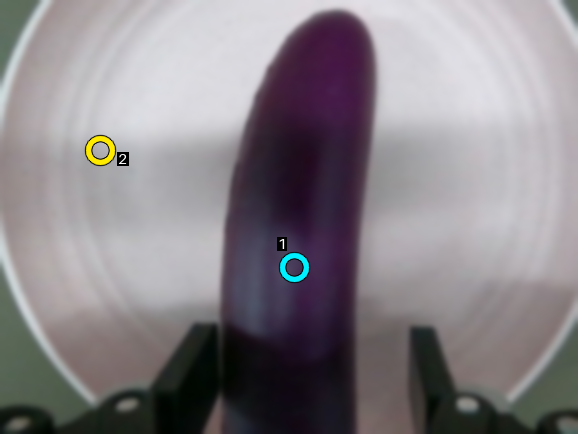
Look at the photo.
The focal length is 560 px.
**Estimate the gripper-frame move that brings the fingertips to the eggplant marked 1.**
Left 0.1 in / up 1.2 in / back 0.7 in.

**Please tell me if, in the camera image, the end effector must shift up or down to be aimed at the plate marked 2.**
Up.

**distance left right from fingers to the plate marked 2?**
Left 3.0 in.

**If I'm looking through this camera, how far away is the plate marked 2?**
~7.5 in.

